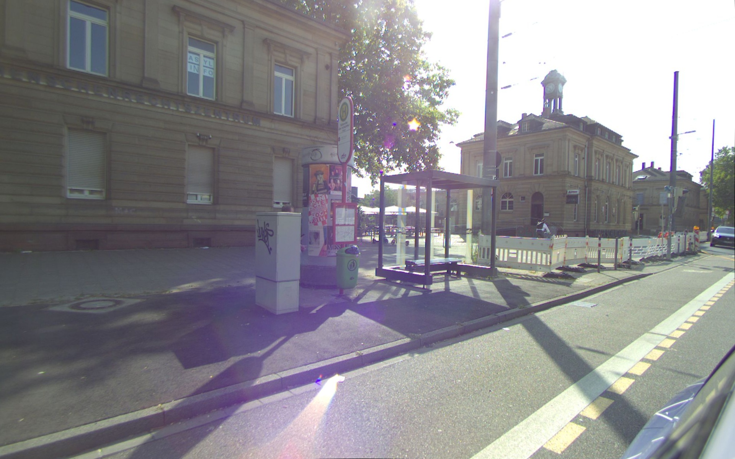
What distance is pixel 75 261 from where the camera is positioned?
9.48 meters

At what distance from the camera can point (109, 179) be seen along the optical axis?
12298 mm

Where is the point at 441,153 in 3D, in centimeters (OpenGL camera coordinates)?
(521, 456, -2516)

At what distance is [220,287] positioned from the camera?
7.35 meters

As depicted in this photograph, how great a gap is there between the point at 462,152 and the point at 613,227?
61.4 ft

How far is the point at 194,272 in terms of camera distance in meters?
8.71

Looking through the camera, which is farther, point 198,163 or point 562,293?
point 198,163

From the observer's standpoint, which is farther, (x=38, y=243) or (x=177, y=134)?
(x=177, y=134)

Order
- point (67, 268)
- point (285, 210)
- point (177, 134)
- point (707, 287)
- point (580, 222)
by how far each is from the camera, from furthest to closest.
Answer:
point (580, 222)
point (177, 134)
point (707, 287)
point (67, 268)
point (285, 210)

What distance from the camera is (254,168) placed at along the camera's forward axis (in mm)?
15407

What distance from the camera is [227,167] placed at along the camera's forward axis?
48.3 ft

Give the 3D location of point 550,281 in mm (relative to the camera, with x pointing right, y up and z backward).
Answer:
(4724, -1362, -9573)

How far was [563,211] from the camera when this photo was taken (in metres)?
36.1

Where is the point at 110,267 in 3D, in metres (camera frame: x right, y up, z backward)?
(-5.87, -0.96, -8.84)

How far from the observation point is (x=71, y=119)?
1161 centimetres

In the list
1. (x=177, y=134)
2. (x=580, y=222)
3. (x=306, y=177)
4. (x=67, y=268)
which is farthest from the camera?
(x=580, y=222)

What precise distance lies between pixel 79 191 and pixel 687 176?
85044mm

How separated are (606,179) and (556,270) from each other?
3527cm

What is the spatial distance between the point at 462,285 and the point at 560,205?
3267 cm

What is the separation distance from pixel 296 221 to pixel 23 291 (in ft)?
15.8

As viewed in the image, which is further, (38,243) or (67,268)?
(38,243)

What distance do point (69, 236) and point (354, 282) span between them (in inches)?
373

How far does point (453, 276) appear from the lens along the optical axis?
9727 mm
